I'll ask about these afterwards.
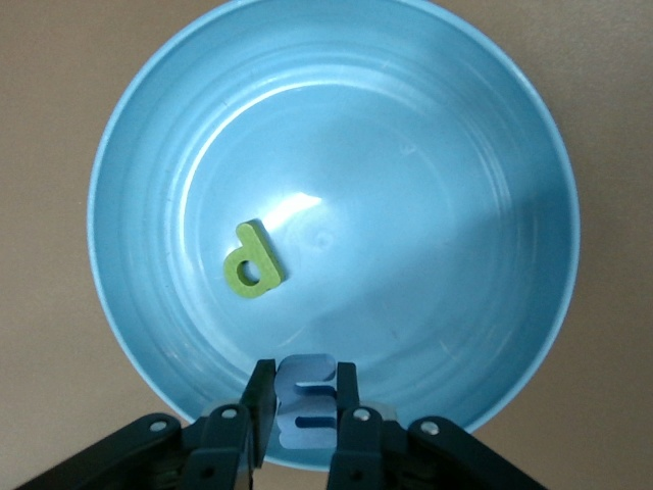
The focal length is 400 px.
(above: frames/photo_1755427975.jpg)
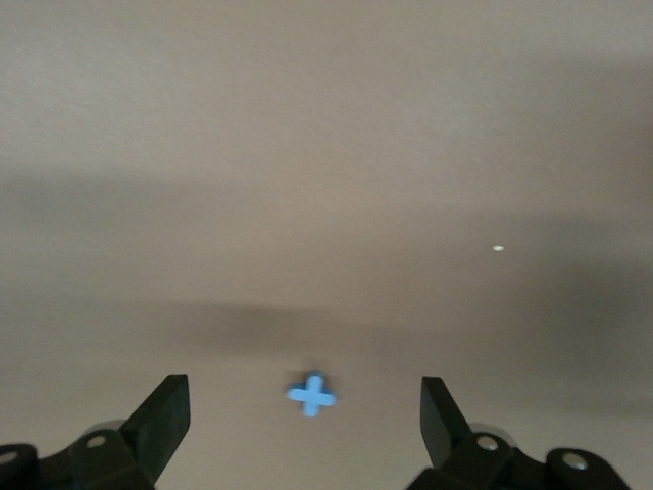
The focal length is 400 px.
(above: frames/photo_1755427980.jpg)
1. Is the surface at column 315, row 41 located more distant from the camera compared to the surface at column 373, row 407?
no
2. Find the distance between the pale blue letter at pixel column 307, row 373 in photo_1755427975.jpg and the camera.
~14.7 cm
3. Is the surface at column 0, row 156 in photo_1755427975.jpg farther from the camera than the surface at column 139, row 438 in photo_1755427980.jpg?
yes
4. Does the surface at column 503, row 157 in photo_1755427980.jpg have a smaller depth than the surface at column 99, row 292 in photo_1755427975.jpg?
no
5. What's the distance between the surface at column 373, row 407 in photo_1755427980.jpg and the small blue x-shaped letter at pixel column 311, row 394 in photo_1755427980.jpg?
~4.6 cm
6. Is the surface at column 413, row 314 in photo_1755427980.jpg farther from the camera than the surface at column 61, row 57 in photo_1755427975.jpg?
yes
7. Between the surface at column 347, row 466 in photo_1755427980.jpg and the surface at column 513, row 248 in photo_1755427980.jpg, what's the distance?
~18.8 cm
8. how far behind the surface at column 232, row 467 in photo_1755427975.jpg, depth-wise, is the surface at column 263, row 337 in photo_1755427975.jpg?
~10.3 cm
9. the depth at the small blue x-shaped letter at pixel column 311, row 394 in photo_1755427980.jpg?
~25.7 cm
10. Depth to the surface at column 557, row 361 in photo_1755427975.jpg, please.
~18.2 cm
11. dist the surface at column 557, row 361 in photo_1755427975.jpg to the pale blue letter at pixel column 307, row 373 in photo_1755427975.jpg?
~12.0 cm
